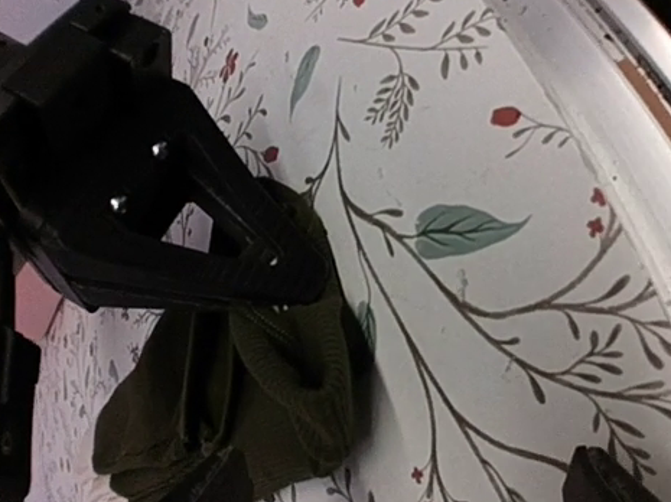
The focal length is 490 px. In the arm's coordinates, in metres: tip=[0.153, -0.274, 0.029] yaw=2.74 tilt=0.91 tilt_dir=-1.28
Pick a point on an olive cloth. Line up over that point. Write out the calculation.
Olive cloth: at (290, 380)
Going straight down, the gripper lands at: (475, 452)
Gap right in the image ≈ -0.055 m
Gap up in the image ≈ 0.016 m
Image right, in the arm's axes = (cos(yaw), sin(yaw)) = (cos(2.74), sin(2.74)) = (-0.920, 0.391)
Image up, in the arm's axes = (-sin(yaw), cos(yaw)) = (-0.391, -0.920)
Move = gap right · image right + gap up · image up = -0.055 · (-0.920, 0.391) + 0.016 · (-0.391, -0.920) = (0.044, -0.036) m
Target = tip + move = (0.153, -0.274) + (0.044, -0.036) = (0.197, -0.310) m
Distance to move = √(0.044² + (-0.036)²) = 0.057 m
Already lined up (within 0.02 m)? 0.057 ≥ 0.02, so no
